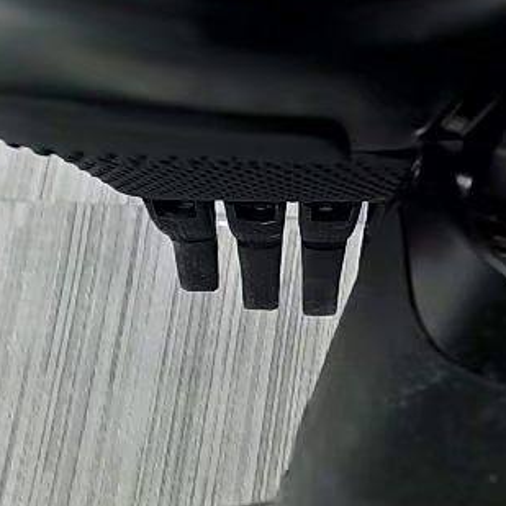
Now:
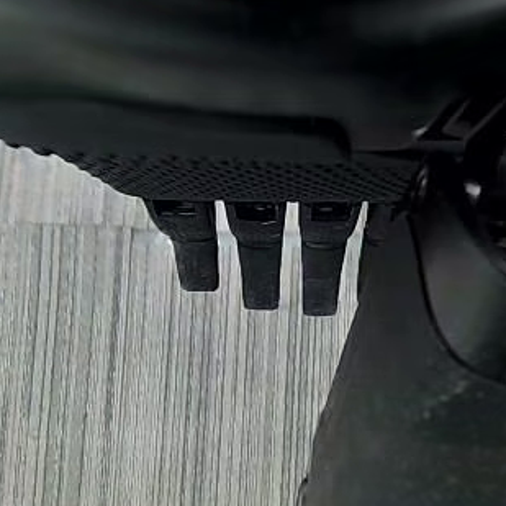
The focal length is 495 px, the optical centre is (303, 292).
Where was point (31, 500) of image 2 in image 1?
[39, 447]
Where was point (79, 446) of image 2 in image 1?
[84, 402]
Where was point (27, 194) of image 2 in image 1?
[67, 177]
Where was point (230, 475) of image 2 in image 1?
[213, 441]
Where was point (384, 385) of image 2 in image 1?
on the gripper
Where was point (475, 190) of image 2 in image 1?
on the gripper
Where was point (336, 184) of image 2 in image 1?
on the gripper
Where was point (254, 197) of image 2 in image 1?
on the gripper
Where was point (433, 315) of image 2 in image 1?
on the gripper
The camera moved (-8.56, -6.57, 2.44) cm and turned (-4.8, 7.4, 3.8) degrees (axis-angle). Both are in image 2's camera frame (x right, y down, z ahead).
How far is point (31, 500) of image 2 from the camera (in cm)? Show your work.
Same point in image 1: (39, 447)
Lens distortion: small
Corrected for the turn = (39, 447) rotated by (4.8, -7.4, -3.8) degrees = (-31, 433)
Shift in y = 433 - 500 = -67 px
Pixels from centre = 433 - 292 = 141 px
Depth = (focal length · move down - pixels from centre · move ahead) / shift = (495 · (-6.57) - 141 · 2.44) / (-67) = (-3252.15 - 344.04) / (-67) = -3596.19 / (-67) = 53.7 cm
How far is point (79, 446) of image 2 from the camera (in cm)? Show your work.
Same point in image 1: (84, 402)
Lens distortion: small
Corrected for the turn = (84, 402) rotated by (4.8, -7.4, -3.8) degrees = (14, 382)
Shift in x = 14 - 79 = -65 px
Pixels from centre = 14 - 303 = -289 px
Depth = (focal length · move right - pixels from centre · move ahead) / shift = (495 · (-8.56) - (-289) · 2.44) / (-65) = (-4237.2 - (-705.16)) / (-65) = -3532.04 / (-65) = 54.3 cm
